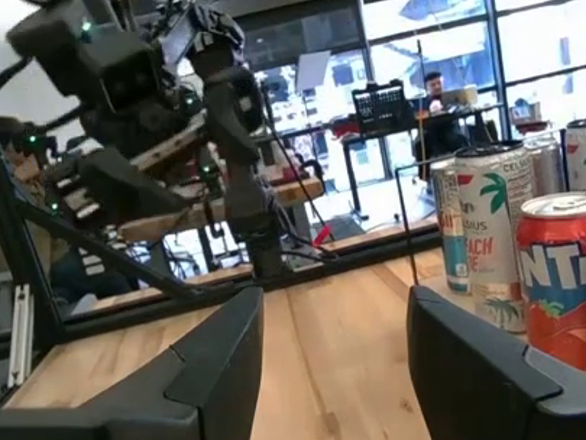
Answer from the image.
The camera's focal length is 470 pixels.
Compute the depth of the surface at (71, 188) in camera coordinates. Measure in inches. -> Looks like 13.3 inches.
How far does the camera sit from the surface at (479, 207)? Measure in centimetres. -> Looks like 34.9 centimetres.
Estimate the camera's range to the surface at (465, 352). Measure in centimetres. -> The depth is 8.1 centimetres.
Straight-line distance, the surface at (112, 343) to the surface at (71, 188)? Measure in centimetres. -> Looks like 40.8 centimetres.
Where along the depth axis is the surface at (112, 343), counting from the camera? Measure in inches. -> I'd say 26.7 inches.
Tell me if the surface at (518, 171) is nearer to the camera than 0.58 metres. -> yes
